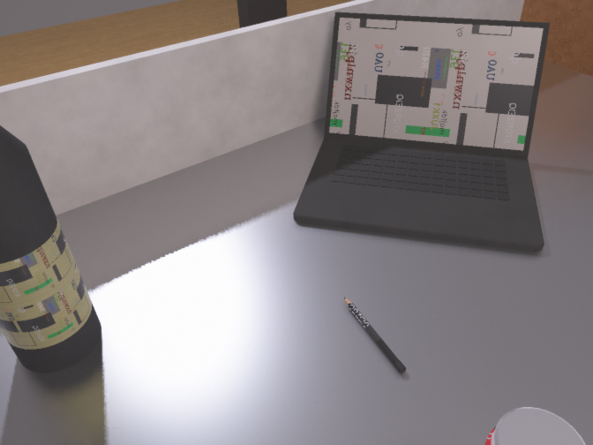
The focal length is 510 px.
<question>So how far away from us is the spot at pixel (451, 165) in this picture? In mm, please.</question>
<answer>812</answer>
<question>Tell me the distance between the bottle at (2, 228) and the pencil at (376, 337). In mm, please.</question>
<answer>374</answer>
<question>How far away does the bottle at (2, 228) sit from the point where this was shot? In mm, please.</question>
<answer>439</answer>
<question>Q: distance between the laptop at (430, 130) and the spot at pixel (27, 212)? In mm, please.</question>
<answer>625</answer>
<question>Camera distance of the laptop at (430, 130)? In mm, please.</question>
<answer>854</answer>
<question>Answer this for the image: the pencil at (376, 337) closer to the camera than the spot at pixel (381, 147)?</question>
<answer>yes</answer>
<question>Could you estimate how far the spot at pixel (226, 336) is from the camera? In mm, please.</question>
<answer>579</answer>
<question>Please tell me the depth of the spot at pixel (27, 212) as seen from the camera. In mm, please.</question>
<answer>452</answer>
